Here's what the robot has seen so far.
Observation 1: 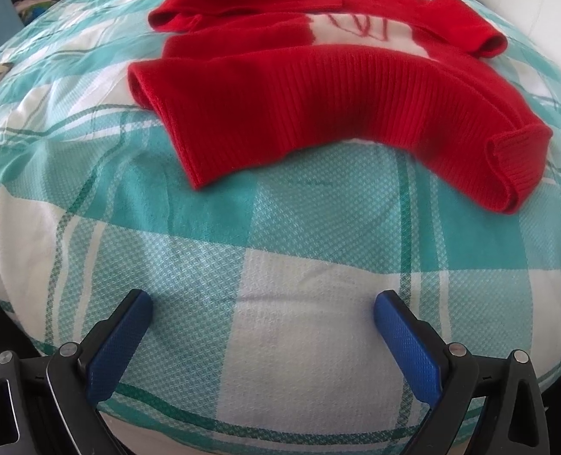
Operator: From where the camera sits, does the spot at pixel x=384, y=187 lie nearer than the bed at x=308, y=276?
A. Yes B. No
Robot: B. No
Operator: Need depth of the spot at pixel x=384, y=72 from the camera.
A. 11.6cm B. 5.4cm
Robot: A. 11.6cm
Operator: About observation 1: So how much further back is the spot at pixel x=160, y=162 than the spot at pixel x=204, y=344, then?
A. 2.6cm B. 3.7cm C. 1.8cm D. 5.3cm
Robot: B. 3.7cm
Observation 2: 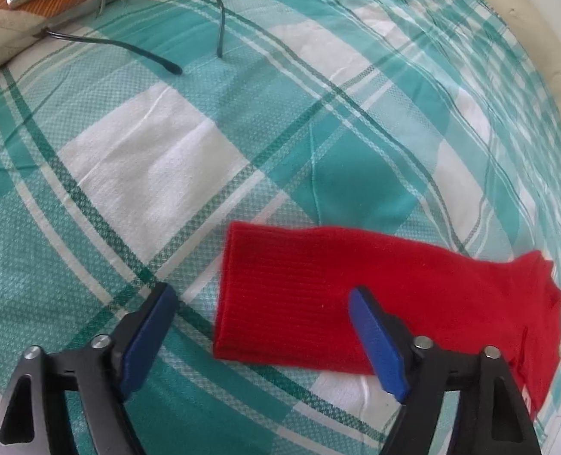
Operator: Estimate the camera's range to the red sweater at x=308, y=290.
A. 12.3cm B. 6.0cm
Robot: A. 12.3cm
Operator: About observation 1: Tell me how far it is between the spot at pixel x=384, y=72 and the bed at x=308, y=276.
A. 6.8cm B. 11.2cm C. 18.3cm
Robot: B. 11.2cm
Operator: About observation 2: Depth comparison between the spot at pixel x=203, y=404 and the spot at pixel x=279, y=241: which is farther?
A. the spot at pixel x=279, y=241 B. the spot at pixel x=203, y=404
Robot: A. the spot at pixel x=279, y=241
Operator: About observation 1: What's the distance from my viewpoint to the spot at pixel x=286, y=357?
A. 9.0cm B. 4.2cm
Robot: A. 9.0cm
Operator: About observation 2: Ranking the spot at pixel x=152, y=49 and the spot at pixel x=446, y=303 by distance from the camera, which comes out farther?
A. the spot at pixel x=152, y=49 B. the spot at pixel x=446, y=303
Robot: B. the spot at pixel x=446, y=303
